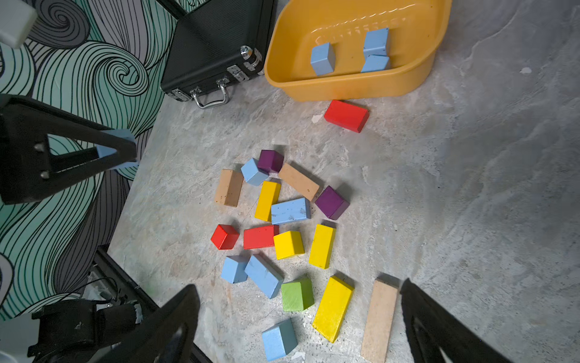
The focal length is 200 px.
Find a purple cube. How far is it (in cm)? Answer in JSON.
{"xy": [269, 160], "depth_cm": 32.9}
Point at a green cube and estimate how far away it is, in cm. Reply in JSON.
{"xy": [296, 295], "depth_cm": 25.5}
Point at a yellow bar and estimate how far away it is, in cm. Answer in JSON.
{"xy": [332, 308], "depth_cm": 24.3}
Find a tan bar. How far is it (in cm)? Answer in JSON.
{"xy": [378, 321], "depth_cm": 22.0}
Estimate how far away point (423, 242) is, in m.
0.229
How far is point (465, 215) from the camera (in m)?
0.218
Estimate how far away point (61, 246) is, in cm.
53.9
